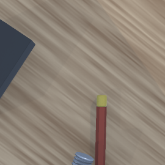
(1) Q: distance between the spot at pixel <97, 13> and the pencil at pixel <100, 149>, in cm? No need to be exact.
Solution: I get 11 cm.
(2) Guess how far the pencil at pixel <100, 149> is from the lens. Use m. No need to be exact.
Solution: Estimated at 0.24 m.
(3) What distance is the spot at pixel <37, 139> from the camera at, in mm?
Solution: Around 242 mm.
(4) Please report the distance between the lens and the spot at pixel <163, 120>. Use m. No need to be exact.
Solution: I'd say 0.25 m.
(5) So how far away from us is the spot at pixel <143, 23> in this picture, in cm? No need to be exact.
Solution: Roughly 25 cm.
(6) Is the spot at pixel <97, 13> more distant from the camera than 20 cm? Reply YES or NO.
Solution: YES
